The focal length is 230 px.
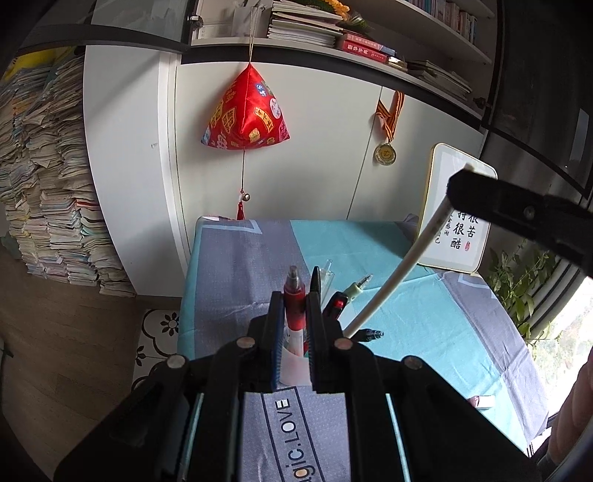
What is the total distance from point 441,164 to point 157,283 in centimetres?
89.2

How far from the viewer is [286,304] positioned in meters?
0.11

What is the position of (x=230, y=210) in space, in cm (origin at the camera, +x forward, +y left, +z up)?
(63.7, 19.6, 9.3)

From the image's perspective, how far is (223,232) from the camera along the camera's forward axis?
384 millimetres

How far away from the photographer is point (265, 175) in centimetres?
58.8

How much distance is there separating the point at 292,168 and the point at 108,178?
0.51 meters

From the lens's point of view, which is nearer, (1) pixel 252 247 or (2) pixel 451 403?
(2) pixel 451 403

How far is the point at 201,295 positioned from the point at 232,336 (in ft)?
0.24

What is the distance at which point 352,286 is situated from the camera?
18.4 cm

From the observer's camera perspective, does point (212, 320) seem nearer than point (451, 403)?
No

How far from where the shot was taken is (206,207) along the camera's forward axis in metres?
0.62

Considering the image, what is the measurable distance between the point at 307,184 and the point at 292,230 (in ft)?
0.85

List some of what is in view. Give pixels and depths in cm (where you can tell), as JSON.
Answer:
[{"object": "white cup", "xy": [293, 371], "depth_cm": 17.7}, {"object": "small eraser", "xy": [482, 401]}, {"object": "red pen", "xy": [295, 315], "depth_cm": 11.5}]

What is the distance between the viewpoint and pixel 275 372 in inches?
2.62

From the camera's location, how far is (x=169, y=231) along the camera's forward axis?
0.57 m

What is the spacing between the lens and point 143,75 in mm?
298

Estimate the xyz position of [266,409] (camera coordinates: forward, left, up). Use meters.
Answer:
(0.181, 0.032, -0.167)

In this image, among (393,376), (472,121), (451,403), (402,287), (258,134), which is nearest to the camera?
(451,403)
